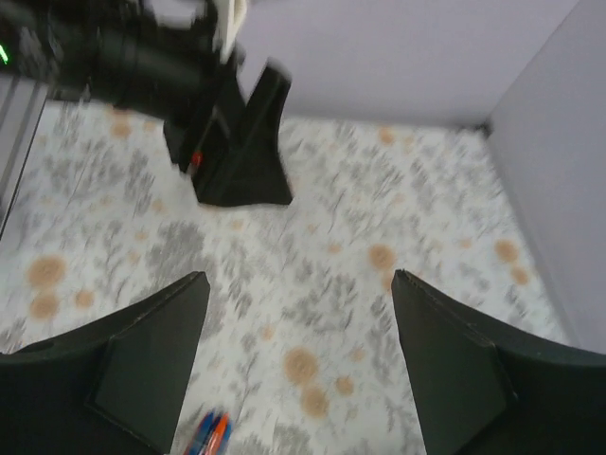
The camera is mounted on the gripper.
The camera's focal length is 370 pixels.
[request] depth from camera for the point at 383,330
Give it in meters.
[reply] Close to 0.453 meters.
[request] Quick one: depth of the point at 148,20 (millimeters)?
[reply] Depth: 210 millimeters.
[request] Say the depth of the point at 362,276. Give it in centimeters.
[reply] I'd estimate 48.4 centimeters.
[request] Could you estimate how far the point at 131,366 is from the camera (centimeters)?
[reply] It's roughly 8.5 centimeters from the lens.
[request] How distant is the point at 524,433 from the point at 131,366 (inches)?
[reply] Roughly 3.2 inches.
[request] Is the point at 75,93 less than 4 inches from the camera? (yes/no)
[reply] no
